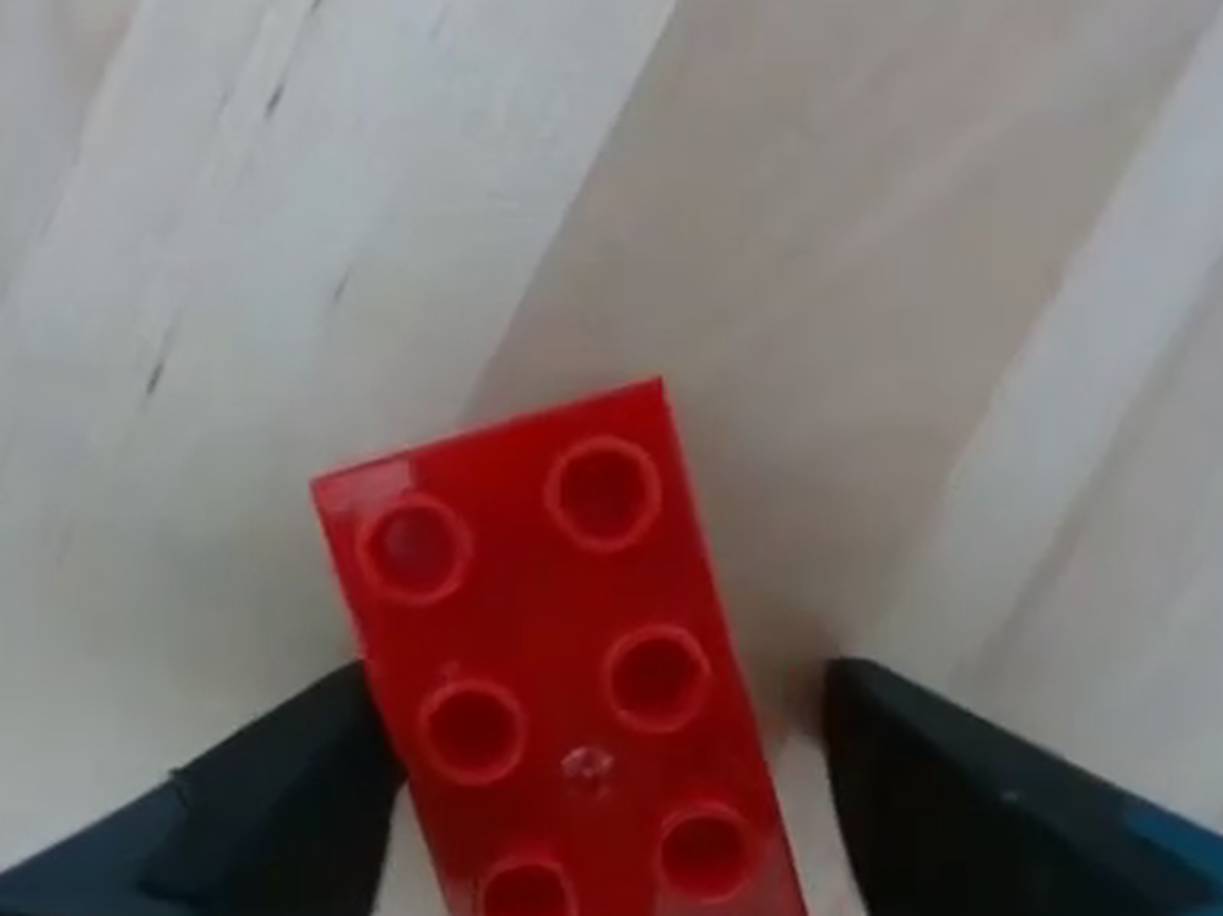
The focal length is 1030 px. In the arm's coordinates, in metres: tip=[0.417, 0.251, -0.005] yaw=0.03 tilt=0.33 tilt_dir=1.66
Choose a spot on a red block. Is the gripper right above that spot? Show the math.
Red block: pixel (578, 740)
Going straight down, the gripper lands at: (614, 710)
Error right in the picture: about -0.005 m
Error up in the picture: about 0.002 m
Picture right, in the arm's axes = (cos(yaw), sin(yaw)) = (cos(0.03), sin(0.03)) = (1.000, 0.030)
Picture up, in the arm's axes = (-sin(yaw), cos(yaw)) = (-0.030, 1.000)
Move = error right * picture right + error up * picture up = -0.005 * (1.000, 0.030) + 0.002 * (-0.030, 1.000) = (-0.005, 0.002) m
New position = tip + move = (0.417, 0.251) + (-0.005, 0.002) = (0.412, 0.253) m
Distance to move = sqrt((-0.005)^2 + 0.002^2) = 0.005 m
Lined up (within 0.02 m)? 0.005 < 0.02, so yes
